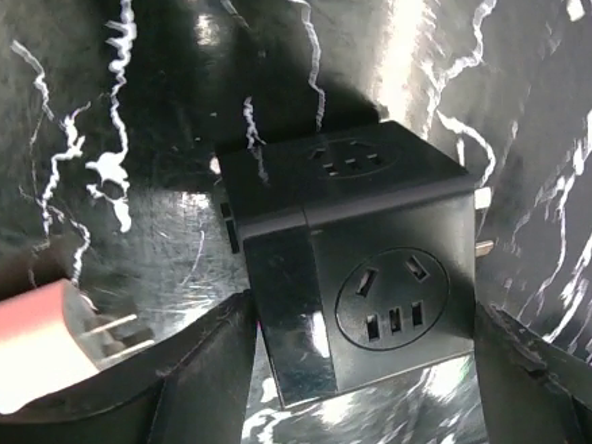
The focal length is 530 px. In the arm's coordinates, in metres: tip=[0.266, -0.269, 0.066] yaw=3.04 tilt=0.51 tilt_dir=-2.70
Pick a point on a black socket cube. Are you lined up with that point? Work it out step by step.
Black socket cube: pixel (349, 220)
Going straight down, the gripper lands at: (367, 313)
Offset right in the picture ≈ -0.008 m
Offset up in the picture ≈ 0.036 m
Picture right, in the arm's axes = (cos(yaw), sin(yaw)) = (cos(3.04), sin(3.04)) = (-0.995, 0.101)
Picture up, in the arm's axes = (-sin(yaw), cos(yaw)) = (-0.101, -0.995)
Move = offset right × picture right + offset up × picture up = -0.008 × (-0.995, 0.101) + 0.036 × (-0.101, -0.995) = (0.004, -0.037) m
New position = tip + move = (0.266, -0.269) + (0.004, -0.037) = (0.270, -0.306) m
Distance to move = √(0.004² + (-0.037)²) = 0.037 m
Lined up (within 0.02 m)? 0.037 ≥ 0.02, so no
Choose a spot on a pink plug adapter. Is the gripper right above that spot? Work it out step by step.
Pink plug adapter: pixel (22, 348)
Going straight down, the gripper lands at: (367, 313)
Offset right in the picture ≈ -0.090 m
Offset up in the picture ≈ -0.007 m
Picture right, in the arm's axes = (cos(yaw), sin(yaw)) = (cos(3.04), sin(3.04)) = (-0.995, 0.101)
Picture up, in the arm's axes = (-sin(yaw), cos(yaw)) = (-0.101, -0.995)
Move = offset right × picture right + offset up × picture up = -0.090 × (-0.995, 0.101) + (-0.007) × (-0.101, -0.995) = (0.090, -0.002) m
New position = tip + move = (0.266, -0.269) + (0.090, -0.002) = (0.356, -0.271) m
Distance to move = √(0.090² + (-0.002)²) = 0.090 m
Lined up (within 0.02 m)? 0.090 ≥ 0.02, so no
